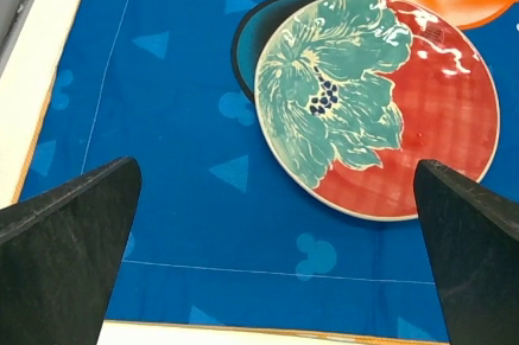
Q: How far is the plate @ (377, 104) in front of your fingers, counting only the gripper's forward direction, in cm? No need to be exact.
A: The along-axis distance from the fingertips to the plate @ (377, 104) works out to 19cm.
Q: Is the plate @ (377, 104) positioned to the left or right of the gripper in this frame?
A: To reach the plate @ (377, 104), the hand has to go right.
